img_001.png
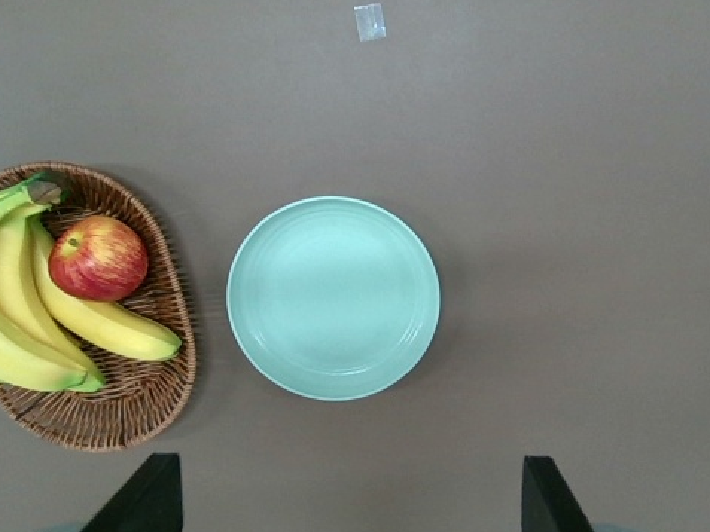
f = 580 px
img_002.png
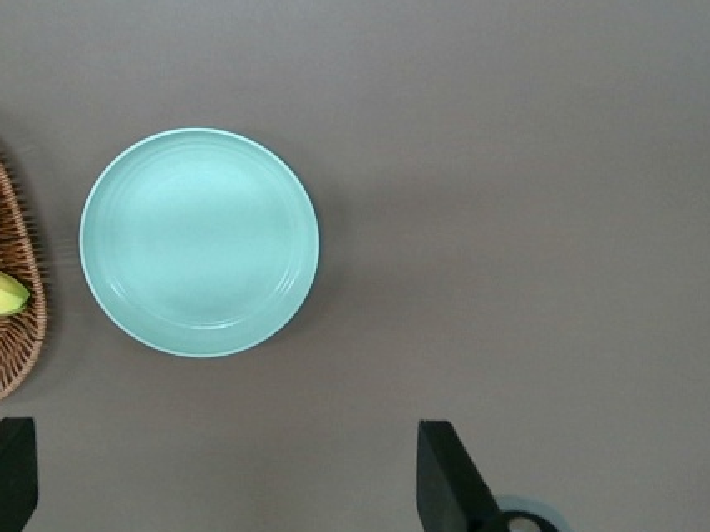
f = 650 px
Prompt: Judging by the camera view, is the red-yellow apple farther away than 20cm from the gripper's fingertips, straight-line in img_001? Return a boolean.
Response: true

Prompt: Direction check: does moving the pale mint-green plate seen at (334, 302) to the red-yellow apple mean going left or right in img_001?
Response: left

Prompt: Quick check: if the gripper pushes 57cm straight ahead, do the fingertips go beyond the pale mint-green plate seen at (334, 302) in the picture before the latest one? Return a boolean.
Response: true

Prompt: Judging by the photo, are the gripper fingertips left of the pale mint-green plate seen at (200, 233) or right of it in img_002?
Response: right

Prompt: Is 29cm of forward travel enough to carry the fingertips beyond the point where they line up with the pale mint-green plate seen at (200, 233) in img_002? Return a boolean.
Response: false

